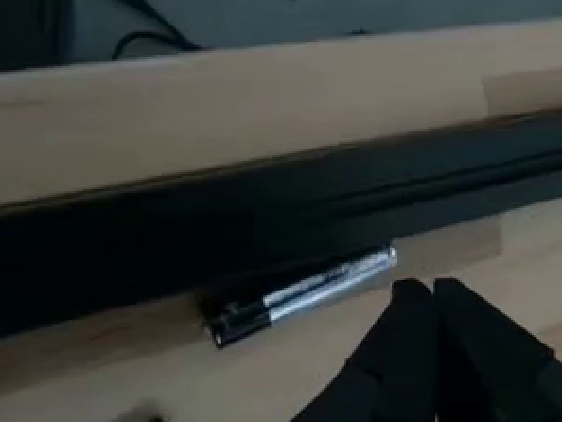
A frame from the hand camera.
Query: Tell me if the spot at (472, 275) is farther away than the spot at (199, 133). (yes/no)
Result: Yes.
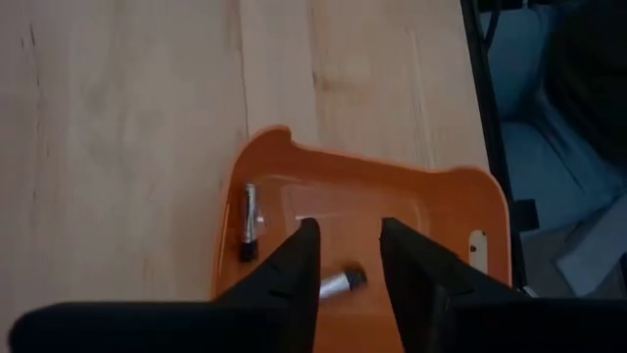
Query: Tell me if the spot at (486, 240) is farther away than the spot at (492, 92). (yes/no)
Result: No.
